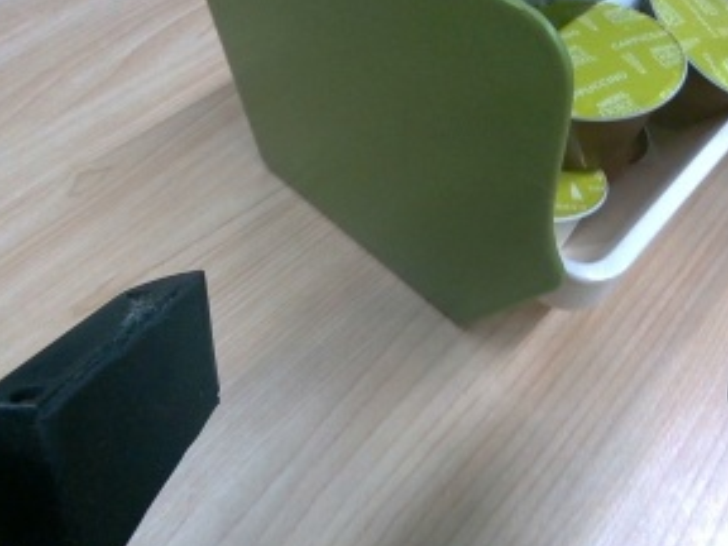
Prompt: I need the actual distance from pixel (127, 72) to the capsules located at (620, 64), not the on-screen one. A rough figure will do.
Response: 10 inches

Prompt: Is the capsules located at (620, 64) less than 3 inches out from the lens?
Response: nope

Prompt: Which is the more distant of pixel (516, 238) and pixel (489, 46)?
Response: pixel (516, 238)

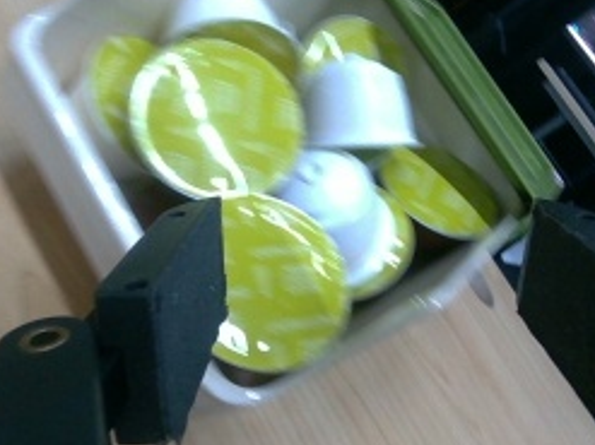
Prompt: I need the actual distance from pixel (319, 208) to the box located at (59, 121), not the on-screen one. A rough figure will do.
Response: 3 inches

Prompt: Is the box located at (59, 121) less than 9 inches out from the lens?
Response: yep

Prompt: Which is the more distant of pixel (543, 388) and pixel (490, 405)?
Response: pixel (543, 388)

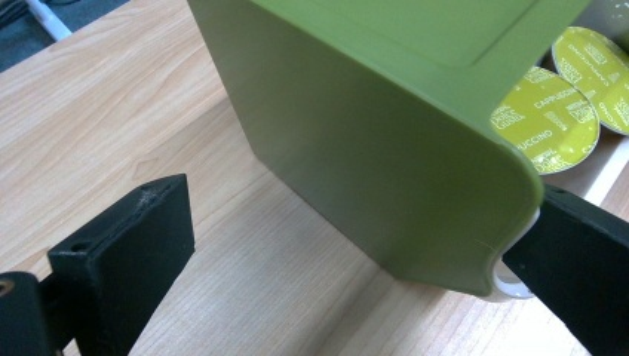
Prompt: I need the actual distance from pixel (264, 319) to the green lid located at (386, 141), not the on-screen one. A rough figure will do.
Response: 5 inches

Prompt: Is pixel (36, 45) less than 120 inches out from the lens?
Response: yep

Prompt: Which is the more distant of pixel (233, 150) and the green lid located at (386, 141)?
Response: pixel (233, 150)

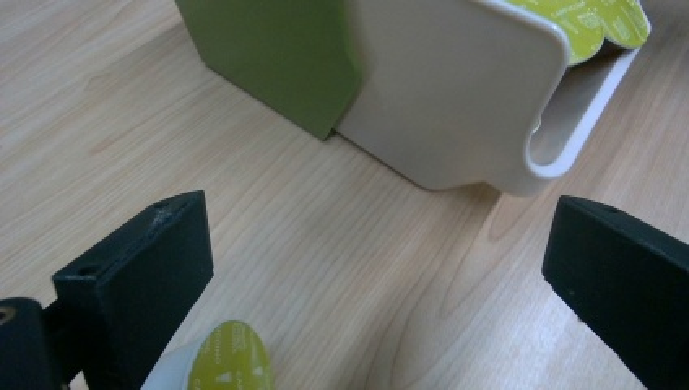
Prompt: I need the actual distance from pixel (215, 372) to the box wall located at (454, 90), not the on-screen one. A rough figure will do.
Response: 5 inches

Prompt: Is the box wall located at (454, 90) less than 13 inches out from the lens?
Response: yep

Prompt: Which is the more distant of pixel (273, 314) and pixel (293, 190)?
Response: pixel (293, 190)

